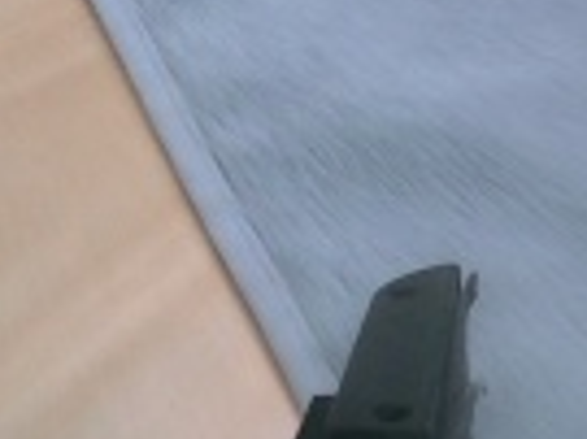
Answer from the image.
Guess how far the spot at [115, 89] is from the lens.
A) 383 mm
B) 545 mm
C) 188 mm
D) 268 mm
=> C
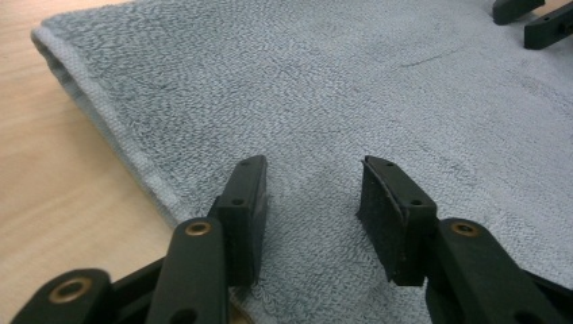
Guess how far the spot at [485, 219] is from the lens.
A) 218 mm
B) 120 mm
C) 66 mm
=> B
